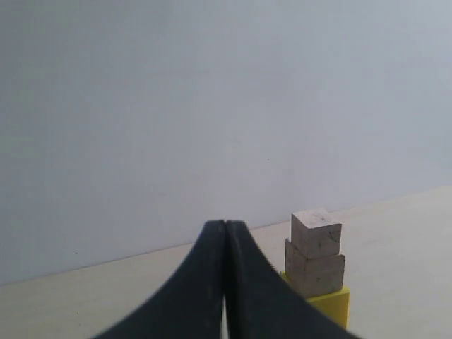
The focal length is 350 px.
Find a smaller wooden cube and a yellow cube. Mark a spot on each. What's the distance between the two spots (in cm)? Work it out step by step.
Smaller wooden cube: at (314, 229), depth ≈ 36.3 cm
Yellow cube: at (333, 304), depth ≈ 39.9 cm
Gap in the image plane ≈ 9.7 cm
Depth gap = 39.9 − 36.3 = 3.6 cm
Straight-line distance = √(gap in the image plane² + depth gap²) = √(9.7² + 3.6²) = 10.3 cm
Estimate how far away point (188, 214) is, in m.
0.74
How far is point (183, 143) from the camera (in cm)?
69.5
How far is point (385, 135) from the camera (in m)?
0.88
